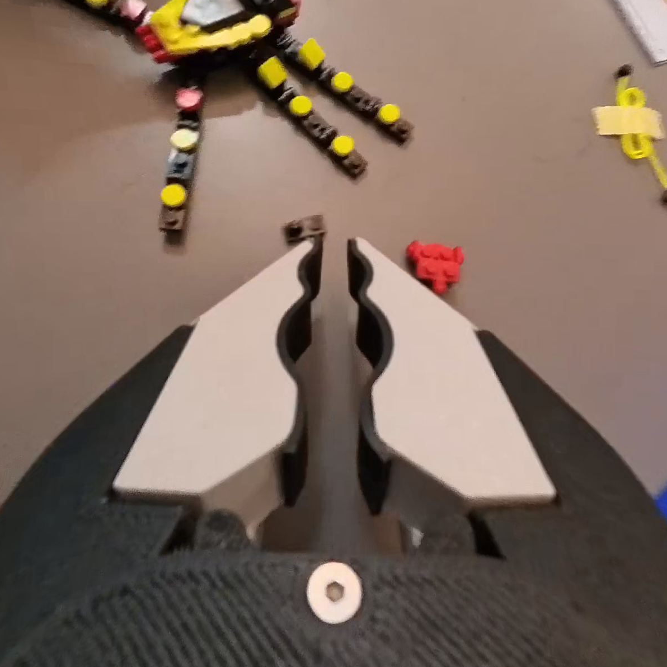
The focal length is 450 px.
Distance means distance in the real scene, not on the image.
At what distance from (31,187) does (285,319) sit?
0.430ft

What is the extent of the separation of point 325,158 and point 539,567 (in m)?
0.16

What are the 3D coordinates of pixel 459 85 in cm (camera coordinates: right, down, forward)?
(5.9, -11.7, 19.6)

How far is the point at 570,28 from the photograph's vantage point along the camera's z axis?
0.691 feet

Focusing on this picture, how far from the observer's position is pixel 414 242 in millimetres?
175

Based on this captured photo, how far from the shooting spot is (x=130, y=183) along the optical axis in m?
0.17

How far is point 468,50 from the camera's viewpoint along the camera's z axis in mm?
200

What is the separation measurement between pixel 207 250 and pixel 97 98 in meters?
0.08

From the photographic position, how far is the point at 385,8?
0.645 ft

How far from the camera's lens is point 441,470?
0.228 ft

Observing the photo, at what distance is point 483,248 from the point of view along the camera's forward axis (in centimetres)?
18.6

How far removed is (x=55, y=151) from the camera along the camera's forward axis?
165 mm

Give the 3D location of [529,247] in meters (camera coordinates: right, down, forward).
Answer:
(0.084, -0.039, 0.189)

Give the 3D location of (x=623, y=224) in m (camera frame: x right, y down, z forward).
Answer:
(0.131, -0.051, 0.197)

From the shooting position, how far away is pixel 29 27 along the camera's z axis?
170 mm
